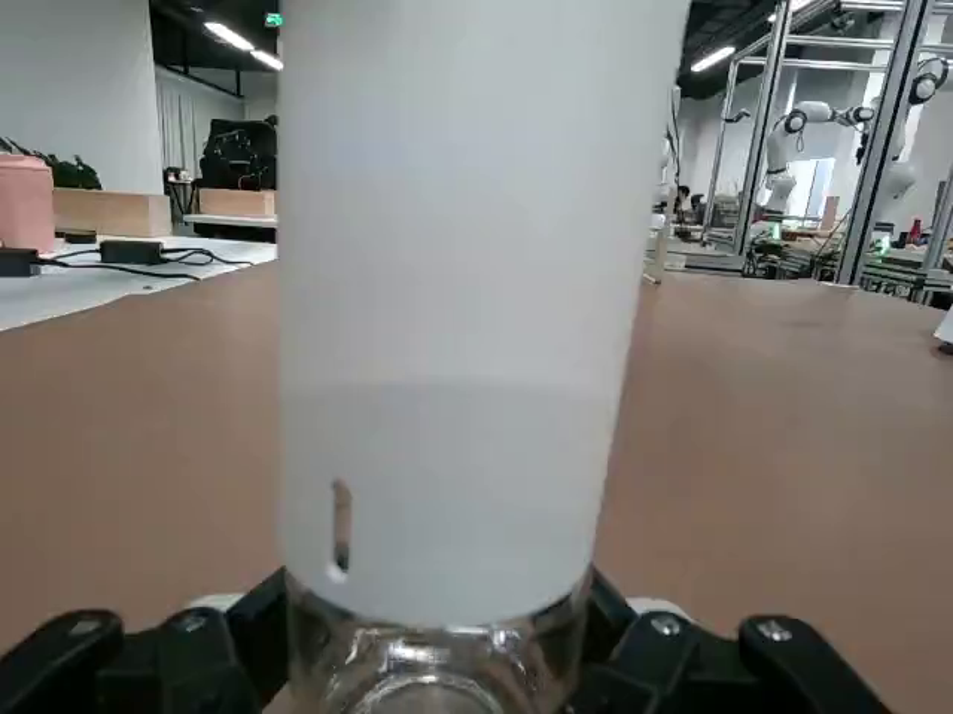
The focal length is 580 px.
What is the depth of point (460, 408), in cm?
8.6
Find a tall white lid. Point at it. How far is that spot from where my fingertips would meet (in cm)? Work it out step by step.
Where the fingertips would meet: pixel (448, 552), depth: about 15.6 cm
Tall white lid: pixel (462, 298), depth: about 8.2 cm
Forward = object depth - fingertip depth = 8.2 - 15.6 = -7.4 cm
Right of the fingertips: about 0.6 cm
Down from the fingertips: about -6.0 cm
Total distance = sqrt(forward^2 + right^2 + down^2) = sqrt((-7.4)^2 + 0.6^2 + (-6.0)^2) = 9.5 cm
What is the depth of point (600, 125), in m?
0.08
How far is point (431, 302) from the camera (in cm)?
8.2
